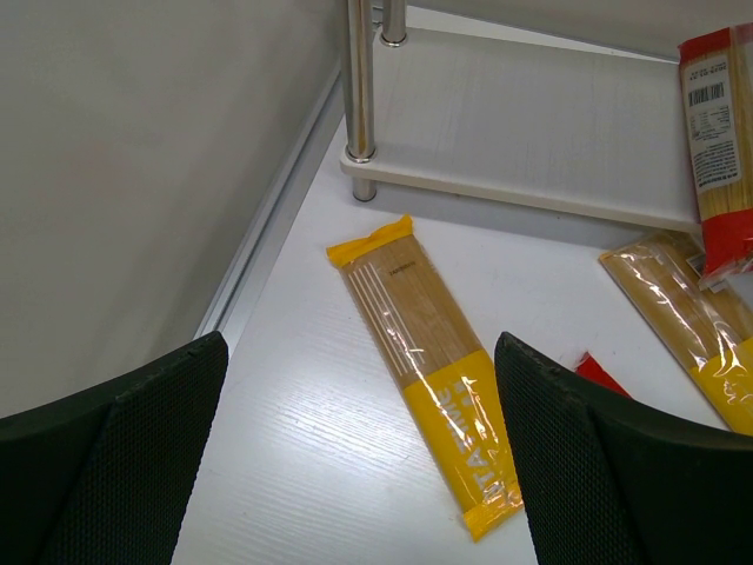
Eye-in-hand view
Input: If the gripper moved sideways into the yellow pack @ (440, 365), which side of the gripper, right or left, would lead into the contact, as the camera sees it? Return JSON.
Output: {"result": "right"}
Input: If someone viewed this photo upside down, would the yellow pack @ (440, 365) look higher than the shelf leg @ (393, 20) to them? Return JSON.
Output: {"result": "yes"}
